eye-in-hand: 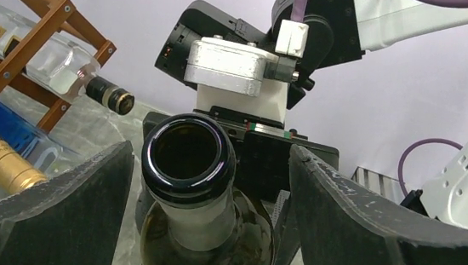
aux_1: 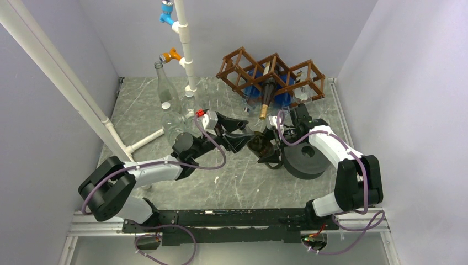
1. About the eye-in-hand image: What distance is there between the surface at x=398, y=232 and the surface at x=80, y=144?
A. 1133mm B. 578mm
B
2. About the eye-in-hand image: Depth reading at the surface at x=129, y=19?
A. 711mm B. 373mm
A
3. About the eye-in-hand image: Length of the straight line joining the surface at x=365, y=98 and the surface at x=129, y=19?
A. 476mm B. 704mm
A
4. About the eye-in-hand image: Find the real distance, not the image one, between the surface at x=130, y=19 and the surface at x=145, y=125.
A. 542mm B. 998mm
A
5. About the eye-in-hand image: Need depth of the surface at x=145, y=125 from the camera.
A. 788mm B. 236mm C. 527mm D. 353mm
B
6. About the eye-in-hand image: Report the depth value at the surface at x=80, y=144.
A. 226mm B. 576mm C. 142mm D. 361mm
B
